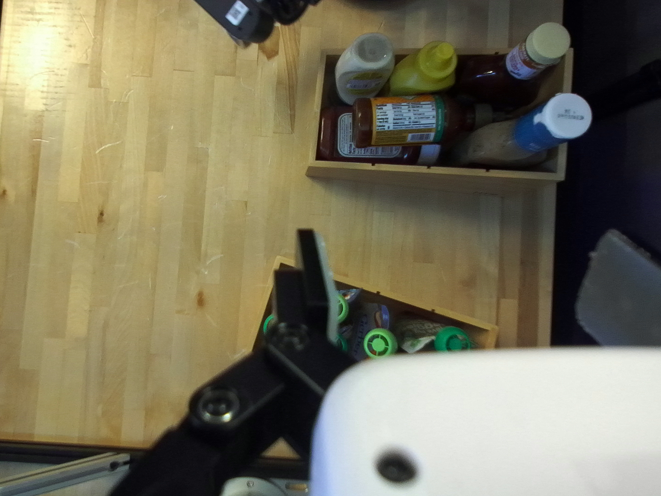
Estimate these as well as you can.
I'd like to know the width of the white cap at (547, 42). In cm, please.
Approximately 3.4 cm
